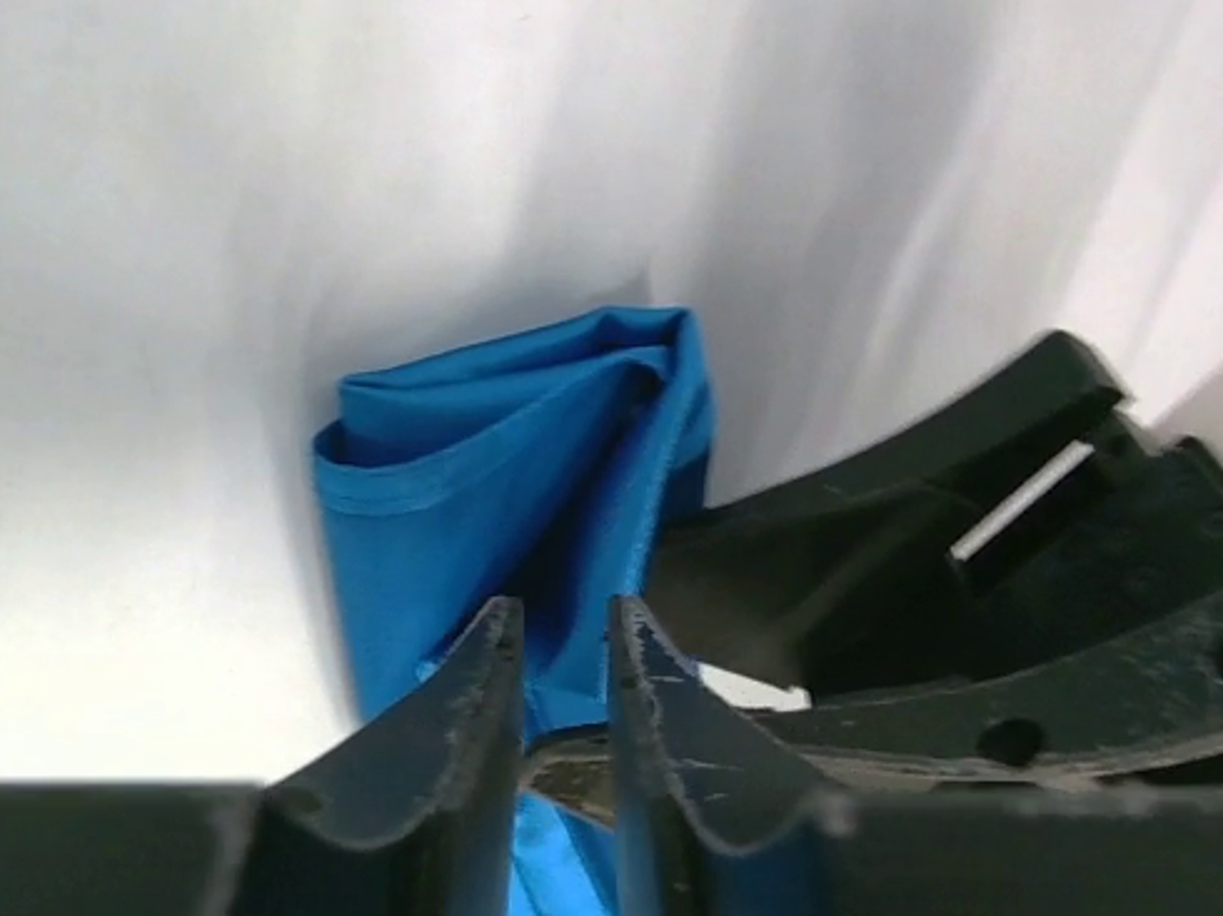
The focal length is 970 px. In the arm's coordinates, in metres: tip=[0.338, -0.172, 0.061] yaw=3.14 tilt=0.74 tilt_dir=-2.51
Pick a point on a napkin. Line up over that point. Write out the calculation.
Napkin: pixel (492, 482)
Spot straight below the gripper: (413, 514)
Offset right in the image: about 0.016 m
Offset up in the image: about 0.003 m
Image right, in the arm's axes = (cos(yaw), sin(yaw)) = (cos(3.14), sin(3.14)) = (-1.000, 0.002)
Image up, in the arm's axes = (-sin(yaw), cos(yaw)) = (-0.002, -1.000)
Move = offset right * image right + offset up * image up = 0.016 * (-1.000, 0.002) + 0.003 * (-0.002, -1.000) = (-0.016, -0.003) m
New position = tip + move = (0.338, -0.172) + (-0.016, -0.003) = (0.322, -0.175) m
Distance to move = sqrt((-0.016)^2 + (-0.003)^2) = 0.016 m
Lined up to begin with (within 0.02 m)? 0.016 < 0.02, so yes
